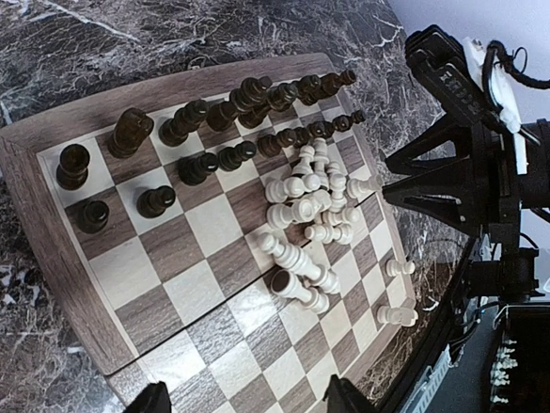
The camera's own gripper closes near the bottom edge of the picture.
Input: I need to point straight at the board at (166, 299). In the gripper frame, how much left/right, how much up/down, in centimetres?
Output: You'd move 4.4 centimetres left and 2.1 centimetres down.
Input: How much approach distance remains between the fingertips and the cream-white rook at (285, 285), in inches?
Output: About 4.1 inches.
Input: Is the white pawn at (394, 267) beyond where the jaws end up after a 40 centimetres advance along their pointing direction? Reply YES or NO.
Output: NO
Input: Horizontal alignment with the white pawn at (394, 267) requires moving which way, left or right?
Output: Confirmed: right.
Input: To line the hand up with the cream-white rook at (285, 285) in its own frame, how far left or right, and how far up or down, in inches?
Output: You'd move 1.0 inches right and 1.1 inches down.
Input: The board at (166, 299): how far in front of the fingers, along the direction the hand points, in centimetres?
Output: I'd say 7.9 centimetres.
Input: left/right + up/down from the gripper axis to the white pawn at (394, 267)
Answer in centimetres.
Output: Go 14.7 centimetres right and 6.9 centimetres down.
